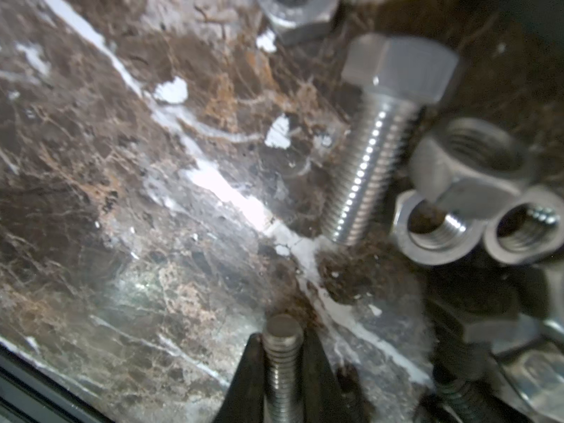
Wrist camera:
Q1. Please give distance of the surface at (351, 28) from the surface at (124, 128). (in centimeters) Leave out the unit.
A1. 8

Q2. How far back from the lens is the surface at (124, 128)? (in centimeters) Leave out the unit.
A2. 9

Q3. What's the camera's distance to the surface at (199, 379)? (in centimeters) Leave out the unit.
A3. 12

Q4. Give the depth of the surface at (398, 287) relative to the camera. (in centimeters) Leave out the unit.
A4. 9

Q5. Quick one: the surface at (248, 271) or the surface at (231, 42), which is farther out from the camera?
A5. surface at (248, 271)

